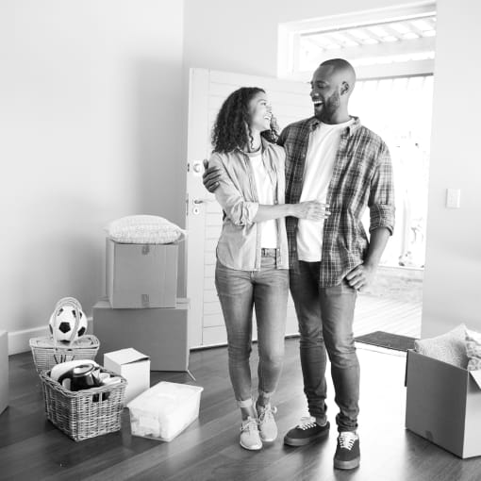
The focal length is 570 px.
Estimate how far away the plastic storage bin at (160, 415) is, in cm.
244.5
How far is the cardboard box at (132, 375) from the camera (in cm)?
280.9
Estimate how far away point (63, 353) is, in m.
2.961
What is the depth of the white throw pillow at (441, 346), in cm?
248.6
